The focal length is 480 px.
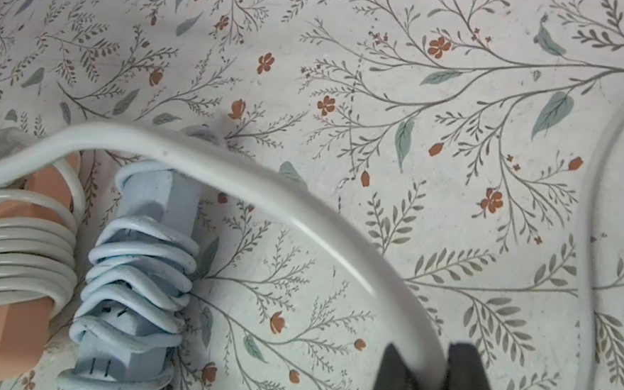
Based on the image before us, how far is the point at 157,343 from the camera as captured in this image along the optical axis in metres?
0.333

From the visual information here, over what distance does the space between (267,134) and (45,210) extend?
0.174m

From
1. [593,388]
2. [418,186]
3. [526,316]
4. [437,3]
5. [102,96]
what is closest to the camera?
[593,388]

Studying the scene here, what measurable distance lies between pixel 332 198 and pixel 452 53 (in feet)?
0.400

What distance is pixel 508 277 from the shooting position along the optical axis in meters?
0.253

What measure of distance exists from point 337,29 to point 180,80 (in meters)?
0.153

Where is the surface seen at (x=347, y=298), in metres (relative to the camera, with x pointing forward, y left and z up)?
(0.305, -0.025, -0.056)

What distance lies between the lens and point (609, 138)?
231 mm

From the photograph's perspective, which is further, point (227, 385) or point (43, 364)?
point (43, 364)

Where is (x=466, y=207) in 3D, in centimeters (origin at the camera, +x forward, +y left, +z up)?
(27.4, -9.2, -0.7)

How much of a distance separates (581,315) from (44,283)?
0.354 m

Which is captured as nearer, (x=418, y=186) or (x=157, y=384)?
(x=418, y=186)

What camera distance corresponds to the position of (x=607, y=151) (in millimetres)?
231

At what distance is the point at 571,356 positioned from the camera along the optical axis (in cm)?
22.9

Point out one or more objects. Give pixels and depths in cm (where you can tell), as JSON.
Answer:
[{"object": "orange strip", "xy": [0, 274], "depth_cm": 39.1}, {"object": "cord", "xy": [273, 187]}]

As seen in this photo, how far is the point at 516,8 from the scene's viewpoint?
283mm

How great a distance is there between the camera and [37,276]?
0.397m

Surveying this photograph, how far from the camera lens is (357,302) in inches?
11.84
